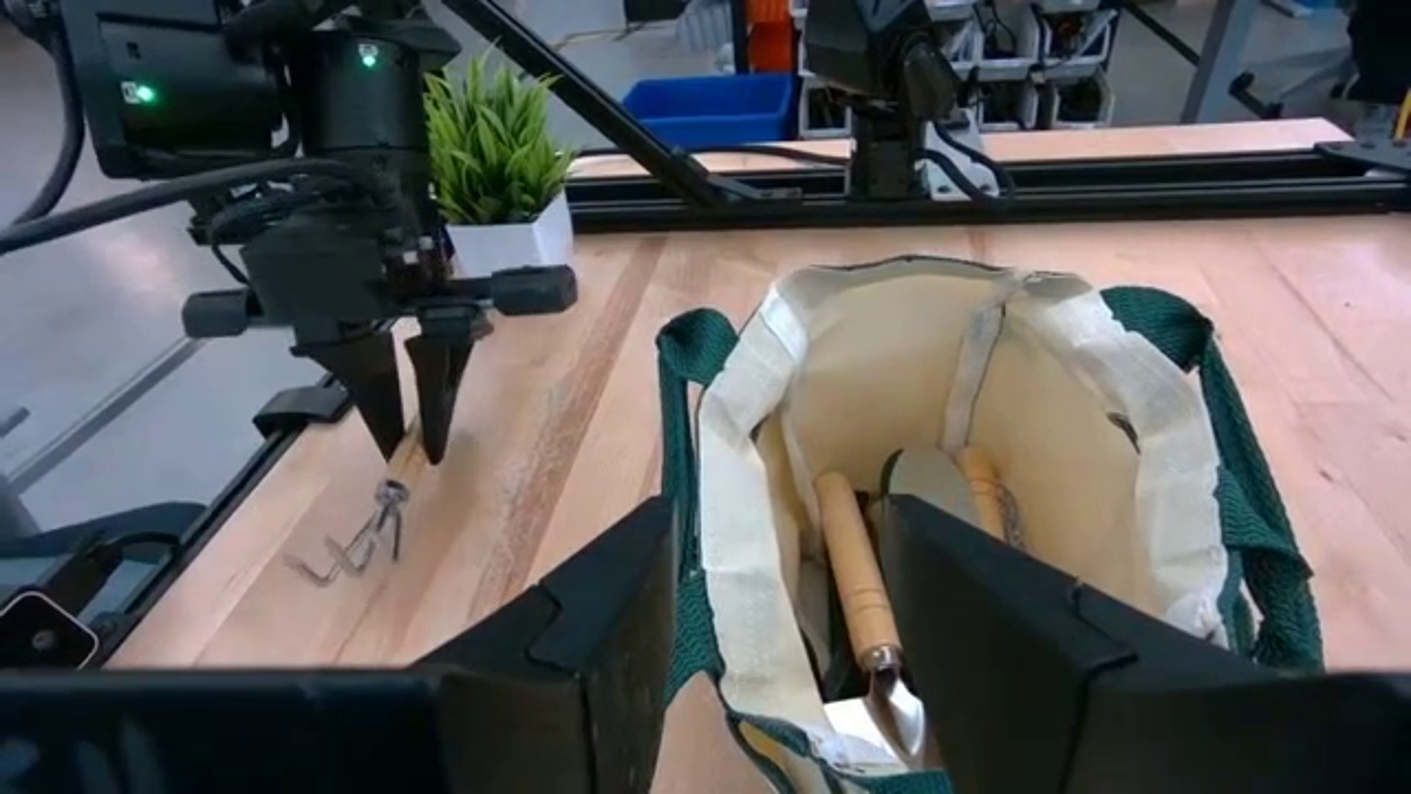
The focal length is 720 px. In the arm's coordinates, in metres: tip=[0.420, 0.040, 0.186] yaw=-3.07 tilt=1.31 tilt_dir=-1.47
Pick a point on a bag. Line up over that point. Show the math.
Bag: at (1147, 477)
Going straight down, the gripper lands at: (793, 722)
Offset right in the picture ≈ 0.097 m
Offset up in the picture ≈ 0.060 m
Picture right, in the arm's axes = (cos(yaw), sin(yaw)) = (cos(-3.07), sin(-3.07)) = (-0.997, -0.072)
Picture up, in the arm's axes = (-sin(yaw), cos(yaw)) = (0.072, -0.997)
Move = offset right · picture right + offset up · picture up = 0.097 · (-0.997, -0.072) + 0.060 · (0.072, -0.997) = (-0.092, -0.067) m
Target = tip + move = (0.420, 0.040) + (-0.092, -0.067) = (0.328, -0.027) m
Length of the move = √((-0.092)² + (-0.067)²) = 0.114 m
Lined up to begin with (within 0.02 m)? 0.114 ≥ 0.02, so no
